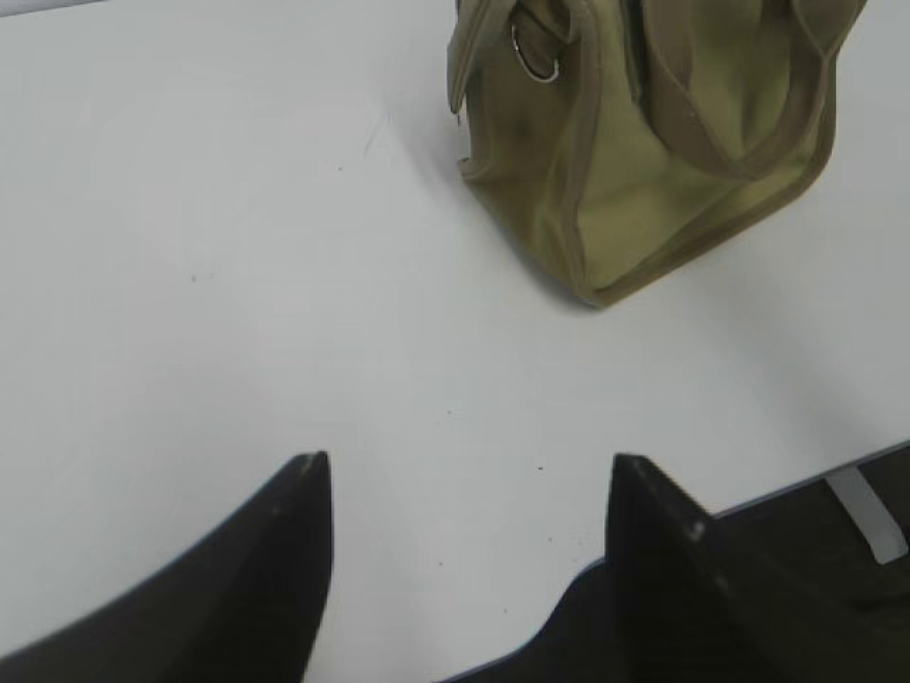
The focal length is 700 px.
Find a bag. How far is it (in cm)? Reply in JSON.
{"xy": [647, 157], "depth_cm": 36.4}
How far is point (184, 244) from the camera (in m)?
0.443
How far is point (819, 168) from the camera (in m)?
0.460
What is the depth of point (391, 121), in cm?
51.4
